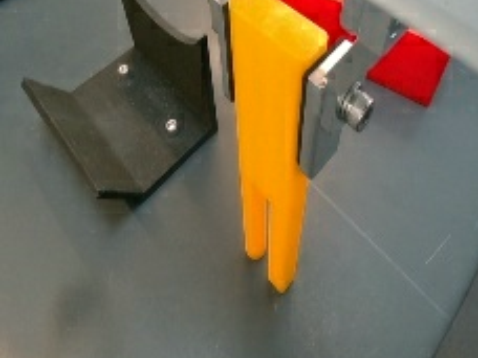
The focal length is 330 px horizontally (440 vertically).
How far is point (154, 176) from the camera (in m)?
0.260
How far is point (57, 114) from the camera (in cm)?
25.6
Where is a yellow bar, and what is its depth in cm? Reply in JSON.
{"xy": [273, 47], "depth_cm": 11.6}
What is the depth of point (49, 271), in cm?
23.3
